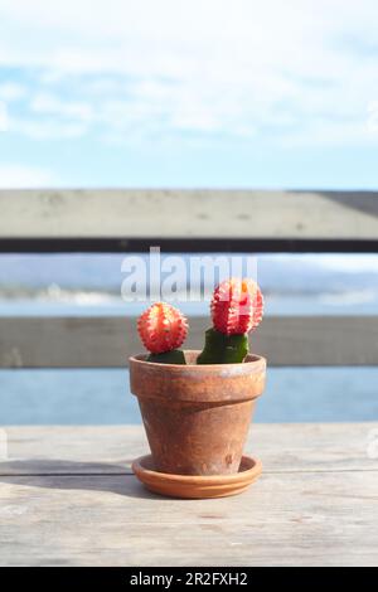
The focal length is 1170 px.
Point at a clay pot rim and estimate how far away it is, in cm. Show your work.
Pixel: (199, 367)
Edge pixels: (130, 363), (265, 364)
Size in pixels = sqrt((265 - 130)^2 + (364 - 363)^2) = 135 px
True size ≈ 10.8 cm
Depth = focal length * true size / size in pixels = 1170 * 10.8 / 135 = 93.6 cm
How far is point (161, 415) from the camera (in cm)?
89.4
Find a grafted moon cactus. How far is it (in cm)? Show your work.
Pixel: (232, 321)
Edge pixels: (217, 363), (247, 280)
Size in pixels = sqrt((247 - 217)^2 + (363 - 280)^2) = 88 px
True size ≈ 6.8 cm
Depth = focal length * true size / size in pixels = 1170 * 6.8 / 88 = 90.4 cm
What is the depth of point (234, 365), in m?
0.887
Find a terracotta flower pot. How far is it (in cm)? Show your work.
Pixel: (197, 412)
Edge pixels: (141, 412), (252, 411)
Size in pixels = sqrt((252 - 141)^2 + (412 - 411)^2) = 111 px
True size ≈ 8.5 cm
Depth = focal length * true size / size in pixels = 1170 * 8.5 / 111 = 89.6 cm
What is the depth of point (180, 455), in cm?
89.9
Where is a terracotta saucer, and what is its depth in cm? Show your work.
Pixel: (197, 481)
Edge pixels: (136, 476), (255, 480)
Size in pixels = sqrt((255 - 136)^2 + (480 - 476)^2) = 119 px
True size ≈ 9.1 cm
Depth = focal length * true size / size in pixels = 1170 * 9.1 / 119 = 89.5 cm
